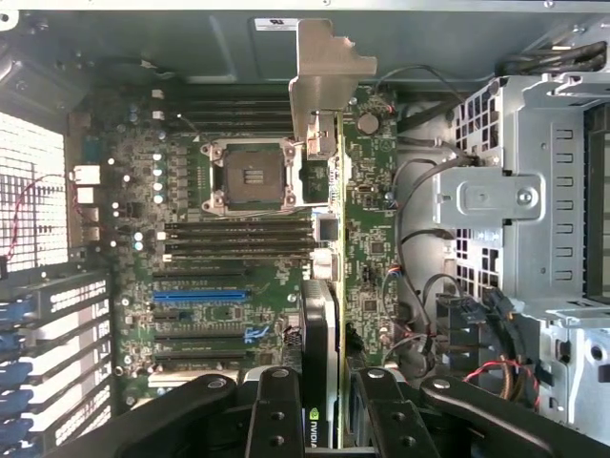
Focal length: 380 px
[request] Tell me how wide the CPU socket is. Use a full sentence.
[reply] The CPU socket is approximately 86 millimeters in width.
[request] distance from camera to the CPU socket? Use a full sentence.
[reply] In camera coordinates, the CPU socket has a depth of 369 millimeters.
